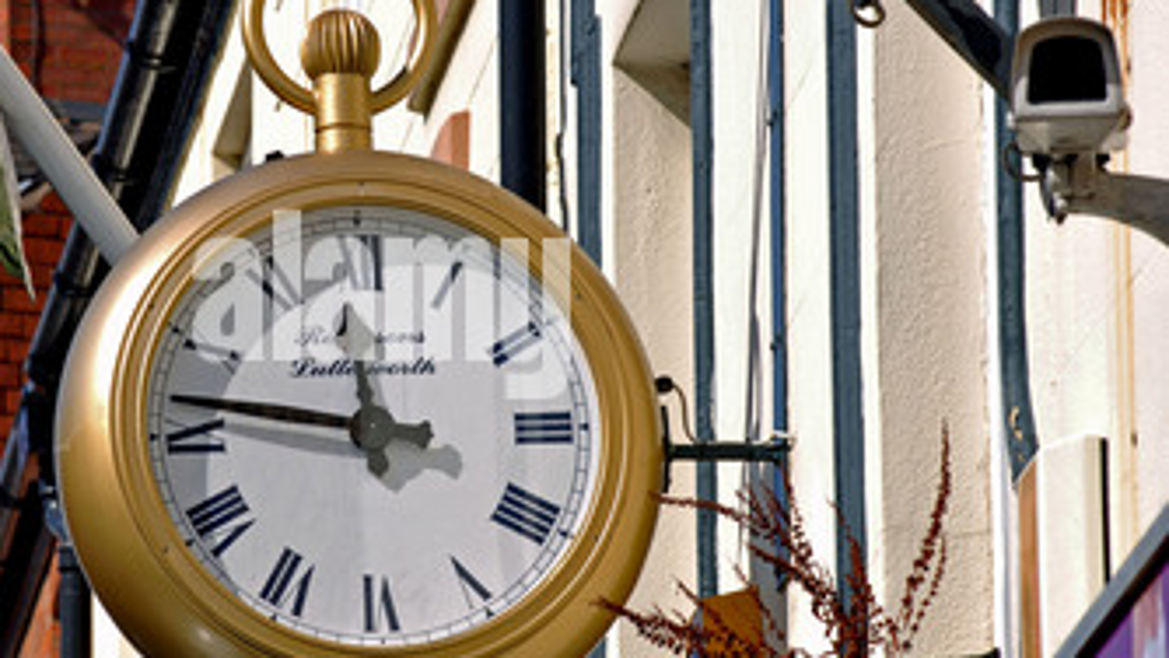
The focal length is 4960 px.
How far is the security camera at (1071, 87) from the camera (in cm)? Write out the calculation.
Edges: (1071, 16), (1071, 156)
Physical span ~ 19.2 cm
Span in pixels = 156 - 16 = 140 px
Depth = focal length * physical span / span in pixels = 4960 * 19.2 / 140 = 680.2 cm
